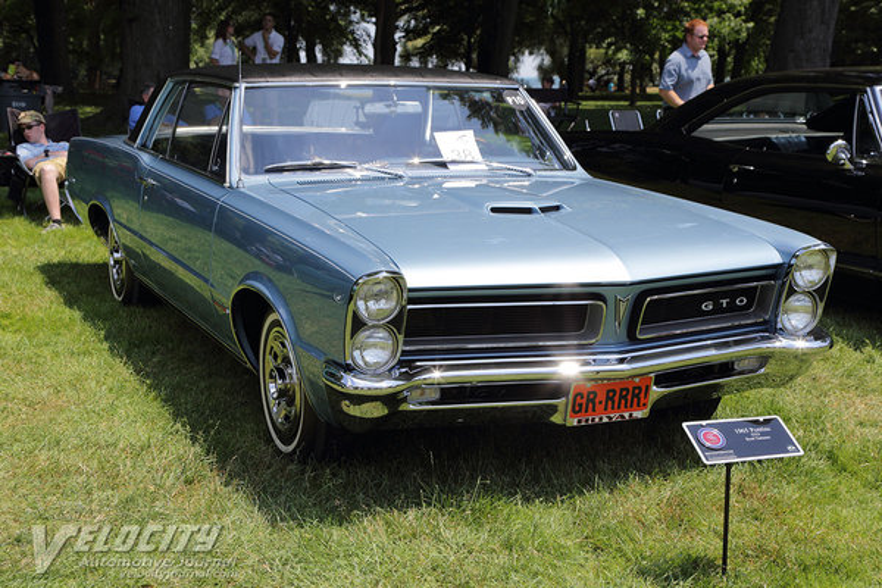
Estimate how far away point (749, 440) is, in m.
2.906
